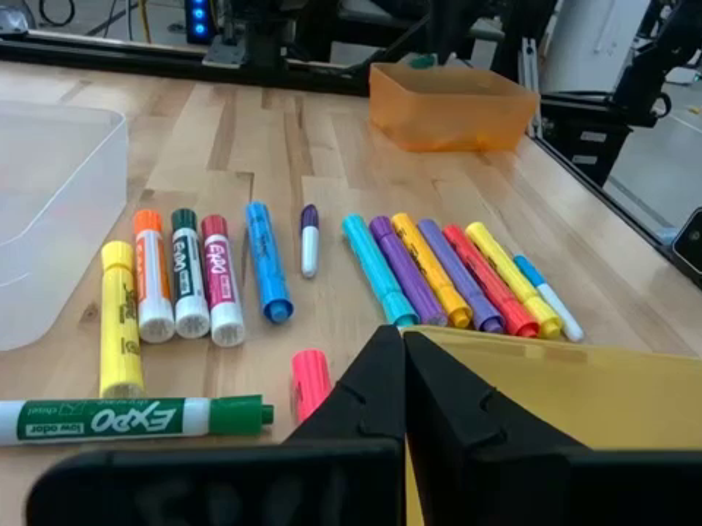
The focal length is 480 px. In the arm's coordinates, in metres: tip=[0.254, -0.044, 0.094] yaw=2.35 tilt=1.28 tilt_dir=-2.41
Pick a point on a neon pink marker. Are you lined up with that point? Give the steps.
Neon pink marker: at (310, 383)
Spot straight below the gripper: below the image
Offset right in the image ≈ -0.021 m
Offset up in the image ≈ 0.077 m
Image right, in the arm's axes = (cos(yaw), sin(yaw)) = (cos(2.35), sin(2.35)) = (-0.703, 0.711)
Image up, in the arm's axes = (-sin(yaw), cos(yaw)) = (-0.711, -0.703)
Move = offset right × image right + offset up × image up = -0.021 × (-0.703, 0.711) + 0.077 × (-0.711, -0.703) = (-0.040, -0.069) m
New position = tip + move = (0.254, -0.044) + (-0.040, -0.069) = (0.214, -0.113) m
Length of the move = √((-0.040)² + (-0.069)²) = 0.080 m
Lined up (within 0.02 m)? 0.080 ≥ 0.02, so no
